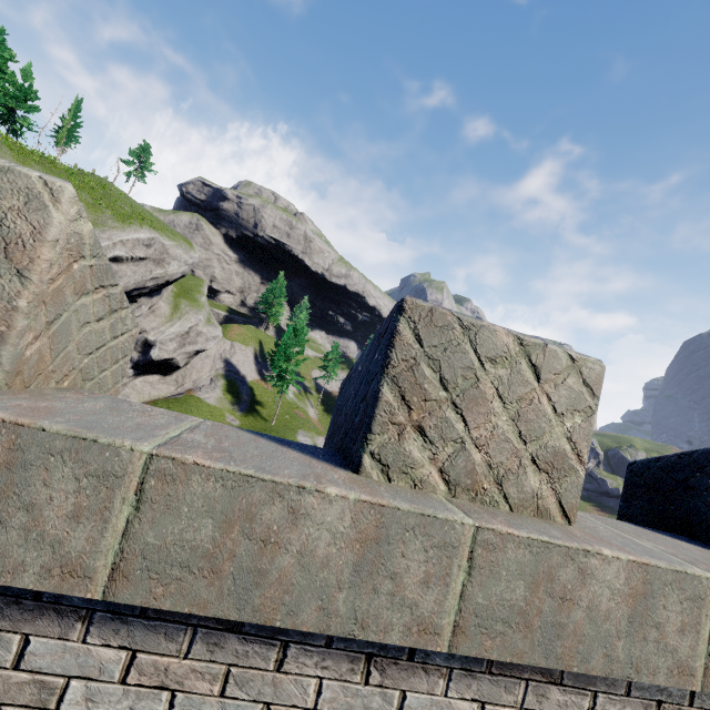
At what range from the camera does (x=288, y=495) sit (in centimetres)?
138

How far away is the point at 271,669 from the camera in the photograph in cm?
144

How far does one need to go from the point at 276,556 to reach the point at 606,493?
9705 centimetres

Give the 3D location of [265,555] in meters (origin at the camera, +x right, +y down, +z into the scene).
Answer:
(-0.34, 0.77, 1.36)

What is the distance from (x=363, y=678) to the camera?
1496 millimetres

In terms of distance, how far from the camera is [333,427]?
2748mm

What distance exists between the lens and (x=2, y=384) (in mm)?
1562

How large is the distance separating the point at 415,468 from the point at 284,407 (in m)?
58.0

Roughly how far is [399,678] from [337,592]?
1.75 feet

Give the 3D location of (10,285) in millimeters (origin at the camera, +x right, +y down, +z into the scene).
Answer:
(-1509, -304, 1555)

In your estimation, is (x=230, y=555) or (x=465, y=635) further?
(x=465, y=635)

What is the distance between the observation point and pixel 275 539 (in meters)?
1.37

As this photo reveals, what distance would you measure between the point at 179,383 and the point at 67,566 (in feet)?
173

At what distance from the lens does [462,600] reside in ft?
4.91

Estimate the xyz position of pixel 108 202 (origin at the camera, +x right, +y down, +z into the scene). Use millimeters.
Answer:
(-24075, -14878, 34625)

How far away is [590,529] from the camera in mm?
2068

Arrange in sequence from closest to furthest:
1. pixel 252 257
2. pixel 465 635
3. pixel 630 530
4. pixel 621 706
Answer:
pixel 465 635 → pixel 621 706 → pixel 630 530 → pixel 252 257

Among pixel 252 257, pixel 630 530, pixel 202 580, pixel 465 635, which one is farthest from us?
pixel 252 257

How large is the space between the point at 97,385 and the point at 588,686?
319 cm

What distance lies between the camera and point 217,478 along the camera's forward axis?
134 centimetres

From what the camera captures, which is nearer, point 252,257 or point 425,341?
point 425,341

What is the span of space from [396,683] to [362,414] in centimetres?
118

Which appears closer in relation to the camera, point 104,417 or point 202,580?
point 202,580
